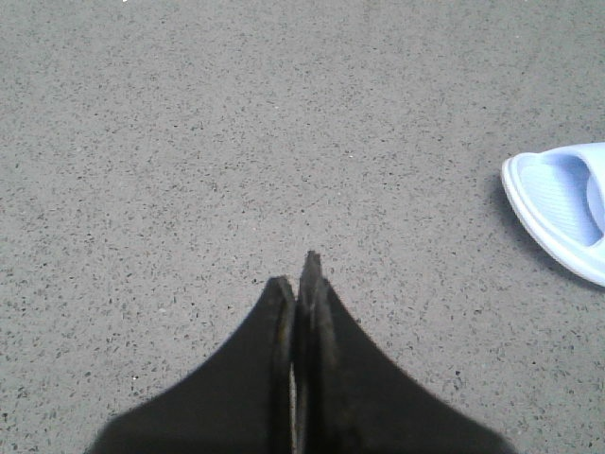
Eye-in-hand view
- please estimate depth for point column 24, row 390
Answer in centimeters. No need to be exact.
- 25 cm.
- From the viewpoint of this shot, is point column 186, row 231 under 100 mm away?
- No.
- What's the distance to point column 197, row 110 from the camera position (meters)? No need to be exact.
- 0.38 m.
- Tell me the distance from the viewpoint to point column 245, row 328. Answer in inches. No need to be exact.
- 4 in.
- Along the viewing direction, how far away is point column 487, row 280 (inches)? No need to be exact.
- 12 in.
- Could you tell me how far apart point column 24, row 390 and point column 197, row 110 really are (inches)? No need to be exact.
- 9 in.
